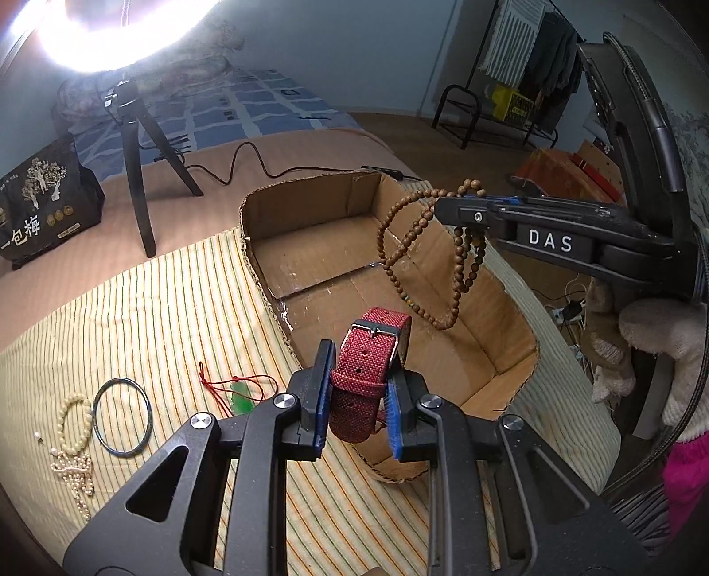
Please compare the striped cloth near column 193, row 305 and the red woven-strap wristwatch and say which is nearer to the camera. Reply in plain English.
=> The red woven-strap wristwatch is closest.
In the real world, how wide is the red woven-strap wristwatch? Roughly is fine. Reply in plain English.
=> Approximately 2 cm.
